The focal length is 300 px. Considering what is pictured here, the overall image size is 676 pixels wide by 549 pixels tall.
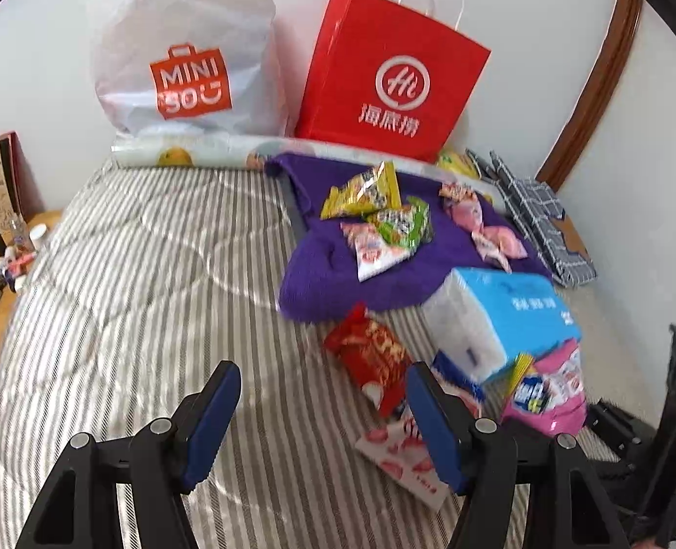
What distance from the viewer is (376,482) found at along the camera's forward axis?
143mm

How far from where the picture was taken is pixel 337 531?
117mm

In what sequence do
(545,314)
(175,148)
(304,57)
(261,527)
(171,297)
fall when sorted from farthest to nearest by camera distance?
(304,57), (175,148), (545,314), (171,297), (261,527)

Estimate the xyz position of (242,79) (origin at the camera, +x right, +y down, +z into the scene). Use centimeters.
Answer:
(-10.6, -22.9, 28.2)

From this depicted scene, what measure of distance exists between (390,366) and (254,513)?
0.120m

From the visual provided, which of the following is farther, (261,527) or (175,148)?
(175,148)

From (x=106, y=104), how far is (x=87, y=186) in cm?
11.2

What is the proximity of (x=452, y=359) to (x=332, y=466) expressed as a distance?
4.97 inches

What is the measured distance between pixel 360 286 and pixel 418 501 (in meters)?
0.150

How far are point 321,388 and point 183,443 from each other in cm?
12.7

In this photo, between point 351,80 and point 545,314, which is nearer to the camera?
point 545,314

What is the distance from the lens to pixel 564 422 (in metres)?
0.137

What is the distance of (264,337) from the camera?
7.73 inches

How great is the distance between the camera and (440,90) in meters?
0.375

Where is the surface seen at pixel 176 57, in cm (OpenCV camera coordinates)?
(-17.4, -24.6, 23.2)

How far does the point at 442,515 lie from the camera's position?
134mm

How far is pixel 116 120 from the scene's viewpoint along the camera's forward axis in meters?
0.264

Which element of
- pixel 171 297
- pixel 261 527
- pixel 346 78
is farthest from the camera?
pixel 346 78

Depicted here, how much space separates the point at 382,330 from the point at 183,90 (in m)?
0.338

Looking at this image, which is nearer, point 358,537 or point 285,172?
point 358,537

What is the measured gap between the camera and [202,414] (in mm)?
75

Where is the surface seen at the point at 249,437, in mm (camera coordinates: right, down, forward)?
(-49, 91, 145)

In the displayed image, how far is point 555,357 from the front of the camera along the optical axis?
17.5 cm
